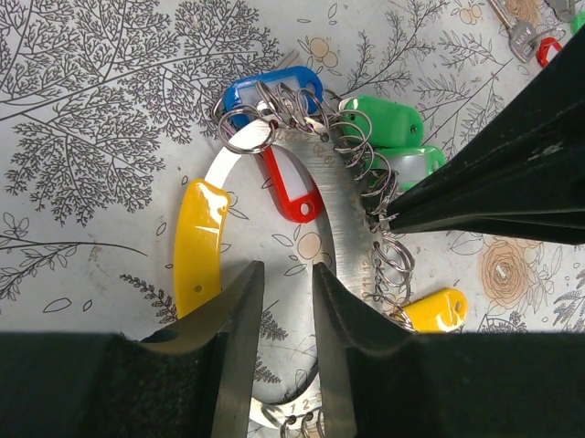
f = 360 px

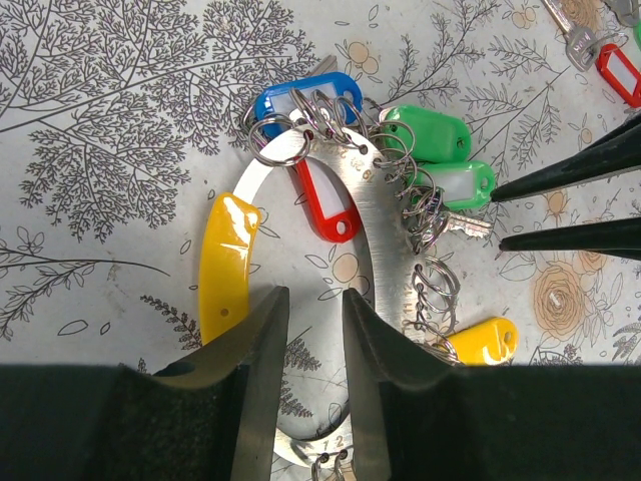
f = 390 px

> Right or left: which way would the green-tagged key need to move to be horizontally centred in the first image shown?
Left
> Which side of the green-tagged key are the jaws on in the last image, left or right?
Left
